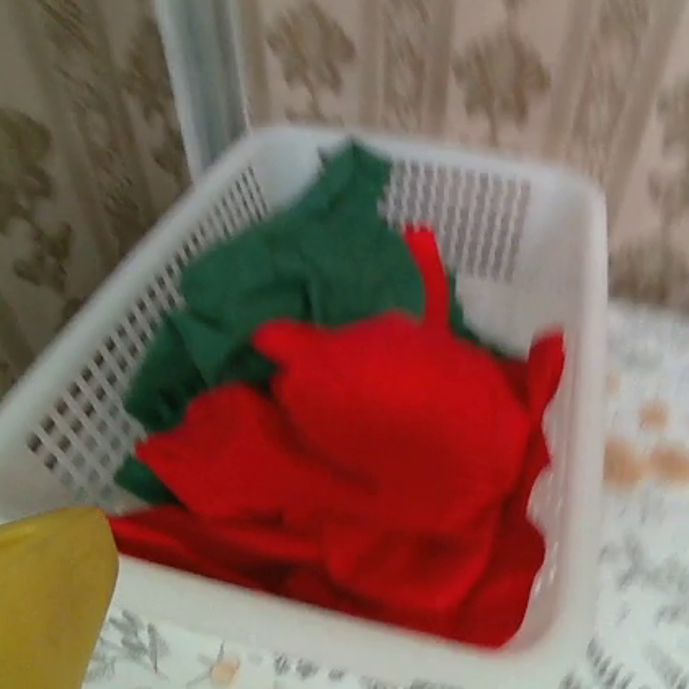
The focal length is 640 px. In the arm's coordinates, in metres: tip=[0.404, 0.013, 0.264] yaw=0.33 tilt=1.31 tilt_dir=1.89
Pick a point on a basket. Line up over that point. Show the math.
Basket: at (69, 413)
Where the gripper would land: below the image
Error right in the image ≈ -0.162 m
Error up in the image ≈ 0.146 m
Image right, in the arm's axes = (cos(yaw), sin(yaw)) = (cos(0.33), sin(0.33)) = (0.946, 0.324)
Image up, in the arm's axes = (-sin(yaw), cos(yaw)) = (-0.324, 0.946)
Move = error right × image right + error up × image up = -0.162 × (0.946, 0.324) + 0.146 × (-0.324, 0.946) = (-0.201, 0.086) m
Target = tip + move = (0.404, 0.013) + (-0.201, 0.086) = (0.203, 0.099) m
Distance to move = √((-0.201)² + 0.086²) = 0.219 m
Already lined up (within 0.02 m)? 0.219 ≥ 0.02, so no
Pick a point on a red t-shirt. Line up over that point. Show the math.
Red t-shirt: at (379, 446)
Where the gripper would land: below the image
Error right in the image ≈ -0.010 m
Error up in the image ≈ 0.122 m
Image right, in the arm's axes = (cos(yaw), sin(yaw)) = (cos(0.33), sin(0.33)) = (0.946, 0.324)
Image up, in the arm's axes = (-sin(yaw), cos(yaw)) = (-0.324, 0.946)
Move = error right × image right + error up × image up = -0.010 × (0.946, 0.324) + 0.122 × (-0.324, 0.946) = (-0.049, 0.112) m
Target = tip + move = (0.404, 0.013) + (-0.049, 0.112) = (0.355, 0.125) m
Distance to move = √((-0.049)² + 0.112²) = 0.122 m
Already lined up (within 0.02 m)? 0.122 ≥ 0.02, so no
